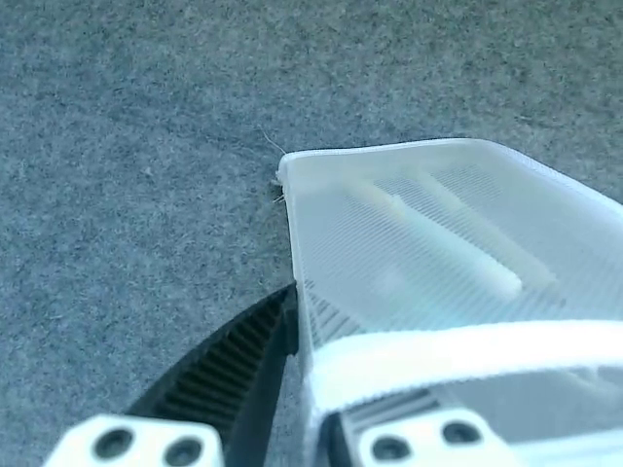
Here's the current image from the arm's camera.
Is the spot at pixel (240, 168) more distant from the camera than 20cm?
yes
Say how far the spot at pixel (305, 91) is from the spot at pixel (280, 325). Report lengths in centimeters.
around 19.8cm
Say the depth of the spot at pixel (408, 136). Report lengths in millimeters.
around 274mm
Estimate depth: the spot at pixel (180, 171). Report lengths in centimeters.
around 28.3cm
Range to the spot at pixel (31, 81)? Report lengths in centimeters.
around 29.6cm
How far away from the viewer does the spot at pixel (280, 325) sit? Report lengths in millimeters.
around 121mm
